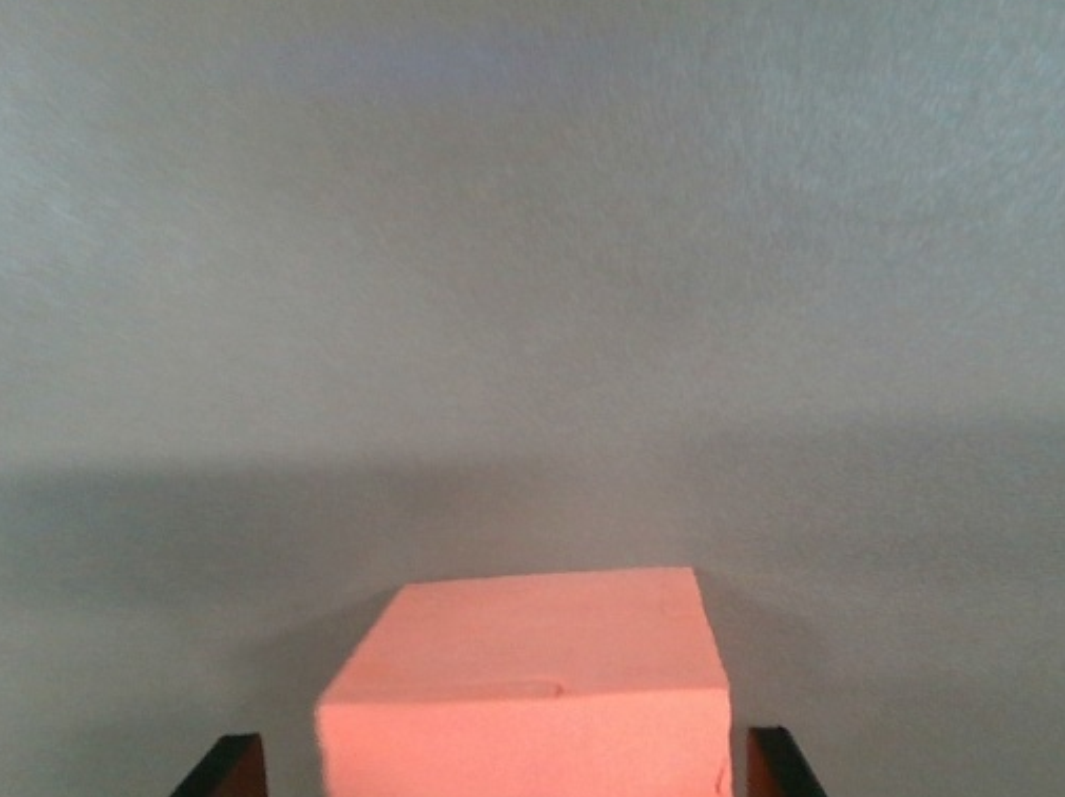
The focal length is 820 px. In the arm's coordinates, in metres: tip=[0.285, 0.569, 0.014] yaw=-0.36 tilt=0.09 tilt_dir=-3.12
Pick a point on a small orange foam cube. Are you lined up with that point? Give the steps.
Small orange foam cube: pixel (528, 749)
Spot straight below the gripper: (510, 740)
Gap right in the picture ≈ 0.008 m
Gap up in the picture ≈ 0.020 m
Picture right, in the arm's axes = (cos(yaw), sin(yaw)) = (cos(-0.36), sin(-0.36)) = (0.936, -0.352)
Picture up, in the arm's axes = (-sin(yaw), cos(yaw)) = (0.352, 0.936)
Move = gap right × picture right + gap up × picture up = 0.008 × (0.936, -0.352) + 0.020 × (0.352, 0.936) = (0.015, 0.016) m
Target = tip + move = (0.285, 0.569) + (0.015, 0.016) = (0.300, 0.585) m
Length of the move = √(0.015² + 0.016²) = 0.022 m
Lined up (within 0.02 m)? 0.022 ≥ 0.02, so no
